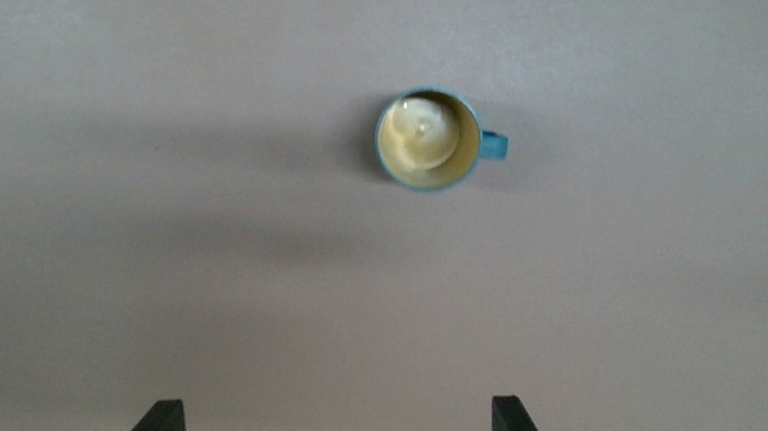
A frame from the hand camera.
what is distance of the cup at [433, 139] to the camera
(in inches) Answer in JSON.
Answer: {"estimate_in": 19.5}
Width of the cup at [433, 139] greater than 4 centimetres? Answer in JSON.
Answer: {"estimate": true}
